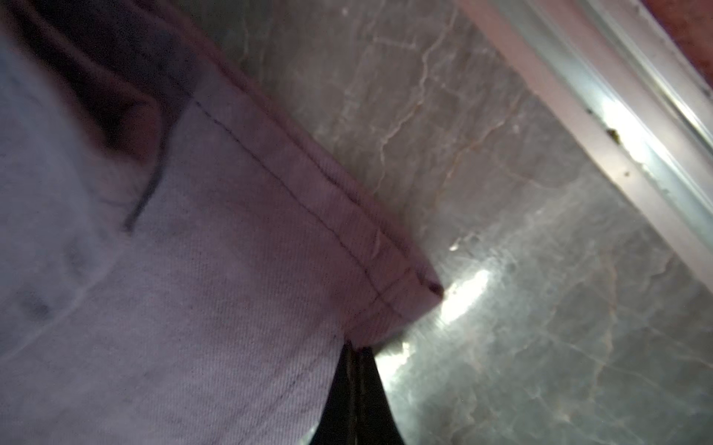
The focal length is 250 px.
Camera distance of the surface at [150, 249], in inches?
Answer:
I'd estimate 3.4 inches.
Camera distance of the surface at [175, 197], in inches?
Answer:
I'd estimate 3.3 inches.
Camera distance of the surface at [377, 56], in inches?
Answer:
I'd estimate 3.1 inches.
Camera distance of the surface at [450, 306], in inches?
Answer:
I'd estimate 3.6 inches.
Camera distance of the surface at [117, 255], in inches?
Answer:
I'd estimate 3.4 inches.
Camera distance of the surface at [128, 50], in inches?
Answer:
I'd estimate 3.1 inches.
